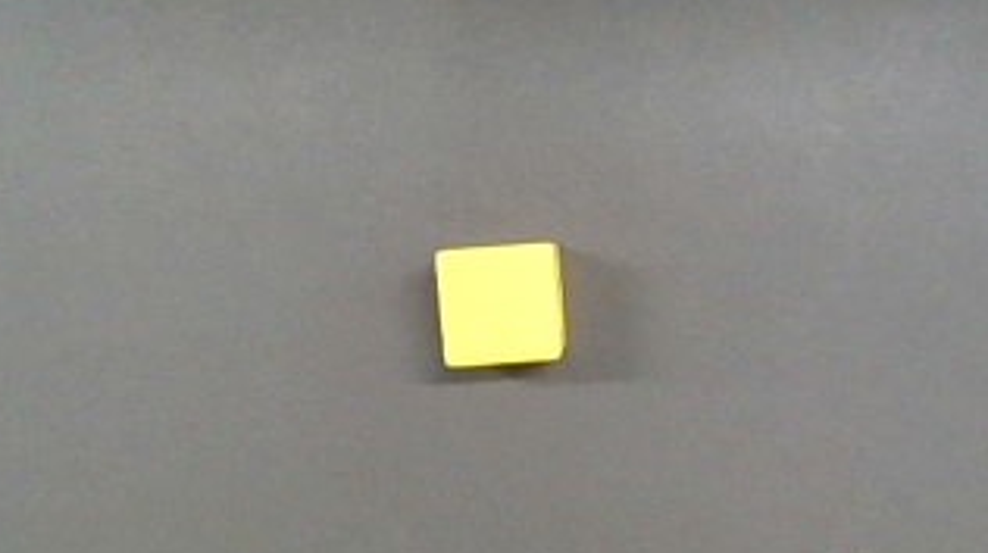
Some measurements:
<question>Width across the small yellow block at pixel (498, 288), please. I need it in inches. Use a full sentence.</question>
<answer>The real width of the small yellow block at pixel (498, 288) is roughly 2.0 inches.</answer>
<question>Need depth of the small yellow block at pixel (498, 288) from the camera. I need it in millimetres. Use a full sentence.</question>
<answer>Relative to the camera, the small yellow block at pixel (498, 288) sits at a depth of 515 millimetres.</answer>
